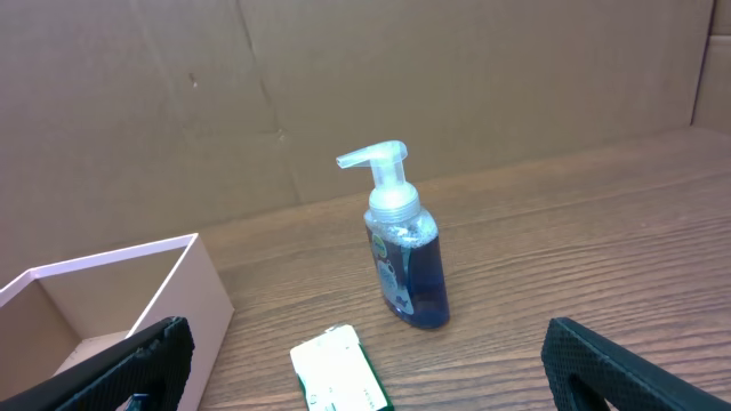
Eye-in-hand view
**Estimate the green packet's position minus the fingertip point, component-wise along the camera axes x right, y down, z forward, in centimetres.**
(-1.5, 9.7, 17.2)

**Could you work out the 3D offset from the gripper's fingertips to the pump bottle? Three numbers please, in centimetres, along the camera axes: x right, y down, z forward.**
(3.1, -2.0, 20.9)

